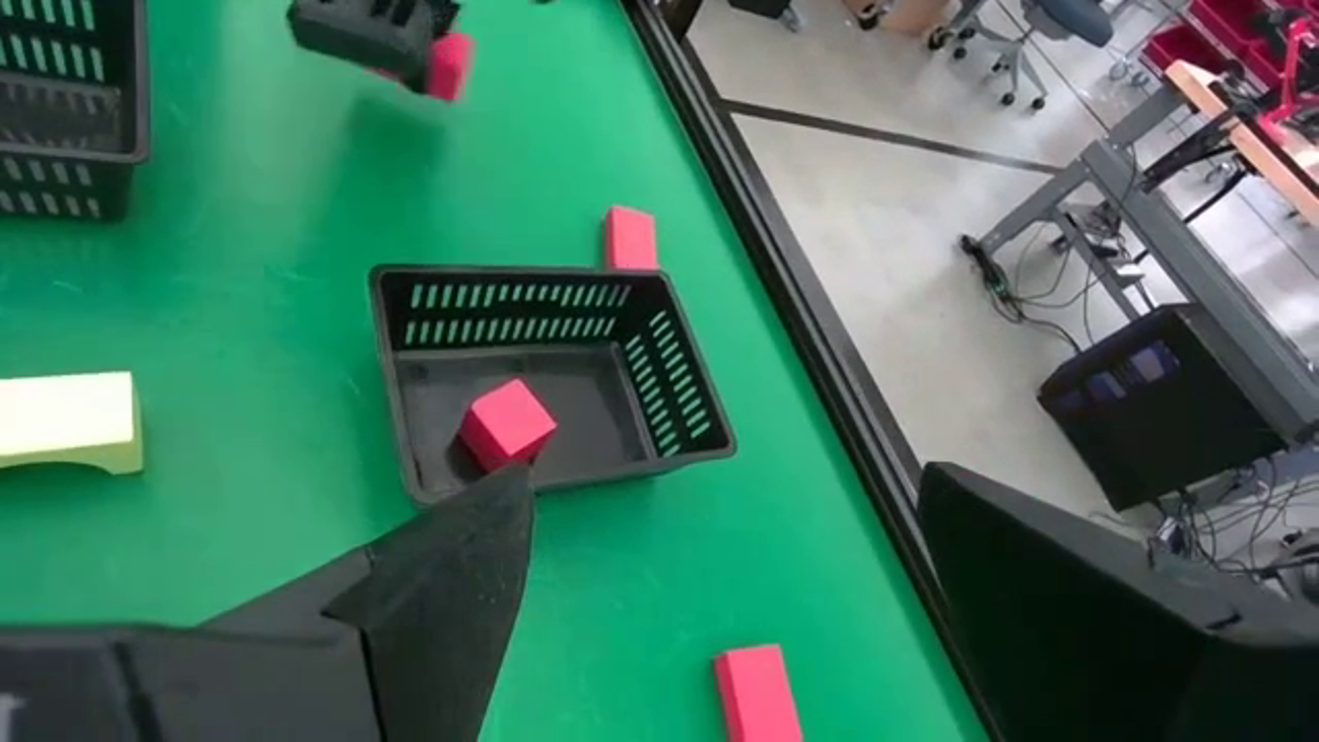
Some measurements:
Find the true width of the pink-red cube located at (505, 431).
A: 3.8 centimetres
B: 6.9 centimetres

A

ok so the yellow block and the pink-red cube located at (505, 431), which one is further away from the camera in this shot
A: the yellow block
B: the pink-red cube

B

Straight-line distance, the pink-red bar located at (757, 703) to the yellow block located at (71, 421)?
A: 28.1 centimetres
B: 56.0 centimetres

A

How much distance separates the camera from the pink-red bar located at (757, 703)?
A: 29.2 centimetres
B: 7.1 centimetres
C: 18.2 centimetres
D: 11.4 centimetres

A

